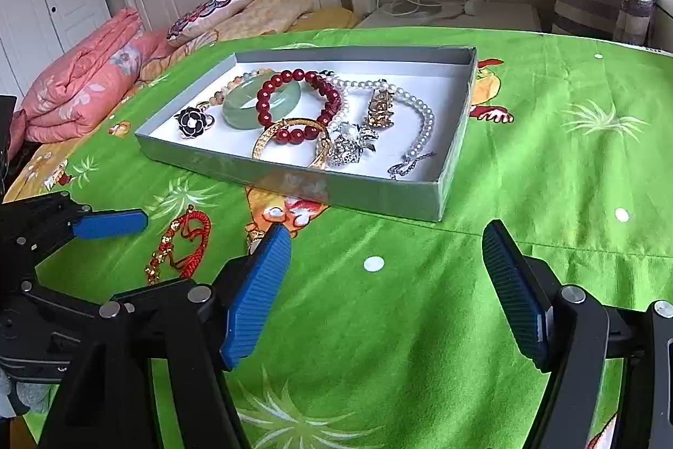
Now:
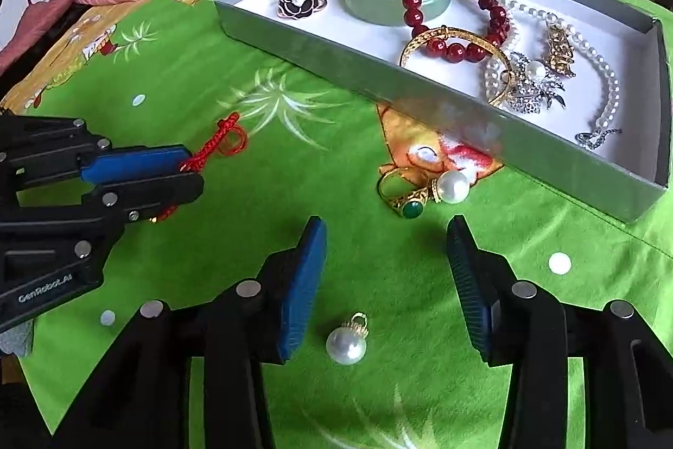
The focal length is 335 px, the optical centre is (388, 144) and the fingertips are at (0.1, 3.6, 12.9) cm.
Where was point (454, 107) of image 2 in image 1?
[294, 176]
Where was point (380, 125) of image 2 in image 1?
[247, 200]
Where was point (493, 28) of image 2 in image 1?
[326, 108]
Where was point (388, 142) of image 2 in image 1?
[252, 210]
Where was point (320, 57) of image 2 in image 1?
[208, 163]
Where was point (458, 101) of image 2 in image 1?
[294, 171]
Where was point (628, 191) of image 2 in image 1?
[431, 199]
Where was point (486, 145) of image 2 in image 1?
[316, 196]
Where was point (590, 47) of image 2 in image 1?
[410, 96]
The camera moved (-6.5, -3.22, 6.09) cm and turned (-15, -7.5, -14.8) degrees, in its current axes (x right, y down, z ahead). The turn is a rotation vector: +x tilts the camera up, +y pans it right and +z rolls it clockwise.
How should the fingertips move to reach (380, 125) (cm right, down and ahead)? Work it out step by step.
Same point in image 1: (247, 200)
Lens distortion: too large to triangulate
Depth by eye ≈ 16.7 cm
Right of the camera = (x - centre x) * depth / focal length = (380 - 388) * 16.7 / 335 = -0.4 cm
Down from the camera = (y - centre y) * depth / focal length = (125 - 144) * 16.7 / 335 = -0.9 cm
From the fingertips = (right, down, depth) - fingertips = (-0.4, -0.9, 16.7) - (0.1, 3.6, 12.9) = (-0.5, -4.5, 3.8) cm
Between the fingers? no
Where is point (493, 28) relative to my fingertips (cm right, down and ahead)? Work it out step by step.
Same point in image 1: (326, 108)
Lens distortion: too large to triangulate
Depth by eye ≈ 19.3 cm
Right of the camera ≈ 6.6 cm
Down from the camera ≈ -7.2 cm
From the fingertips = (right, down, depth) - fingertips = (6.6, -7.2, 19.3) - (0.1, 3.6, 12.9) = (6.5, -10.8, 6.4) cm
Between the fingers? no
